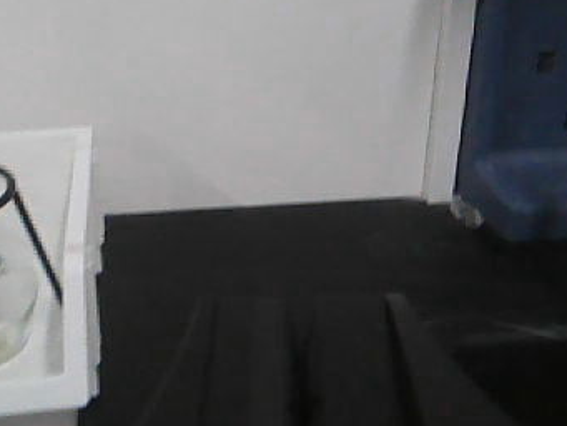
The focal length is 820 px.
Question: How far does the camera sit from the point at <177, 310>?
Answer: Around 616 millimetres

Question: Tell me the distance from the viewpoint to the point at <316, 283>.
Answer: Around 651 millimetres

Question: Could you estimate how far the point at <100, 5> is from the camera?
Answer: Around 637 millimetres

Question: how far away is the point at <348, 222> from the camera in this shot
Answer: Around 727 millimetres

Question: What distance is the point at <212, 64> from the camera at?
Answer: Around 676 millimetres

Question: The point at <429, 302> is how far from the camera?
Answer: Around 630 millimetres

Question: Give me the depth of the point at <253, 153>.
Answer: Around 724 millimetres

